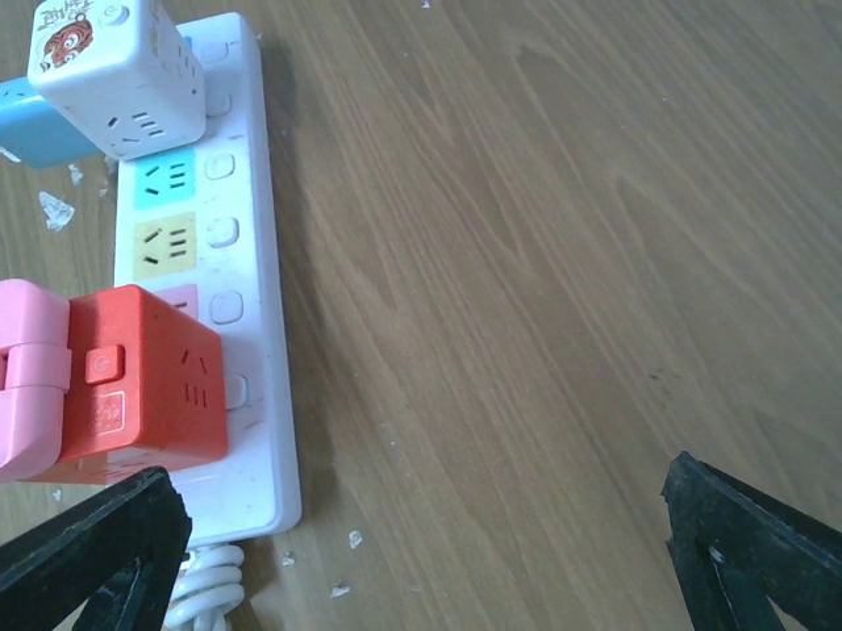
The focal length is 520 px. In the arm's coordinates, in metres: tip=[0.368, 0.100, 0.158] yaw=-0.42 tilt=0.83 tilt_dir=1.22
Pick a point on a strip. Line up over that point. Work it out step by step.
Strip: at (267, 454)
Spot straight below the gripper: (452, 506)
Gap right in the picture ≈ -0.076 m
Gap up in the picture ≈ 0.022 m
Picture right, in the arm's axes = (cos(yaw), sin(yaw)) = (cos(-0.42), sin(-0.42)) = (0.913, -0.408)
Picture up, in the arm's axes = (-sin(yaw), cos(yaw)) = (0.408, 0.913)
Move = gap right × picture right + gap up × picture up = -0.076 × (0.913, -0.408) + 0.022 × (0.408, 0.913) = (-0.060, 0.051) m
Goal = tip + move = (0.368, 0.100) + (-0.060, 0.051) = (0.308, 0.151) m
Length of the move = √((-0.060)² + 0.051²) = 0.079 m
Lined up before moving (within 0.02 m)? 0.079 ≥ 0.02, so no
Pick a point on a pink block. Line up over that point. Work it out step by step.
Pink block: at (29, 381)
Spot straight below the gripper: (452, 506)
Gap right in the picture ≈ -0.127 m
Gap up in the picture ≈ 0.036 m
Picture right, in the arm's axes = (cos(yaw), sin(yaw)) = (cos(-0.42), sin(-0.42)) = (0.913, -0.408)
Picture up, in the arm's axes = (-sin(yaw), cos(yaw)) = (0.408, 0.913)
Move = gap right × picture right + gap up × picture up = -0.127 × (0.913, -0.408) + 0.036 × (0.408, 0.913) = (-0.101, 0.085) m
Goal = tip + move = (0.368, 0.100) + (-0.101, 0.085) = (0.267, 0.185) m
Length of the move = √((-0.101)² + 0.085²) = 0.132 m
Lined up before moving (within 0.02 m)? 0.132 ≥ 0.02, so no
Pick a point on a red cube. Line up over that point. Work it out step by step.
Red cube: at (145, 381)
Spot straight below the gripper: (452, 506)
Gap right in the picture ≈ -0.099 m
Gap up in the picture ≈ 0.039 m
Picture right, in the arm's axes = (cos(yaw), sin(yaw)) = (cos(-0.42), sin(-0.42)) = (0.913, -0.408)
Picture up, in the arm's axes = (-sin(yaw), cos(yaw)) = (0.408, 0.913)
Move = gap right × picture right + gap up × picture up = -0.099 × (0.913, -0.408) + 0.039 × (0.408, 0.913) = (-0.074, 0.076) m
Goal = tip + move = (0.368, 0.100) + (-0.074, 0.076) = (0.294, 0.176) m
Length of the move = √((-0.074)² + 0.076²) = 0.106 m
Lined up before moving (within 0.02 m)? 0.106 ≥ 0.02, so no
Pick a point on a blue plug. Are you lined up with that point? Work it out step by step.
Blue plug: at (46, 118)
Spot straight below the gripper: (452, 506)
Gap right in the picture ≈ -0.191 m
Gap up in the picture ≈ 0.180 m
Picture right, in the arm's axes = (cos(yaw), sin(yaw)) = (cos(-0.42), sin(-0.42)) = (0.913, -0.408)
Picture up, in the arm's axes = (-sin(yaw), cos(yaw)) = (0.408, 0.913)
Move = gap right × picture right + gap up × picture up = -0.191 × (0.913, -0.408) + 0.180 × (0.408, 0.913) = (-0.101, 0.242) m
Goal = tip + move = (0.368, 0.100) + (-0.101, 0.242) = (0.267, 0.342) m
Length of the move = √((-0.101)² + 0.242²) = 0.262 m
Lined up (within 0.02 m)? 0.262 ≥ 0.02, so no
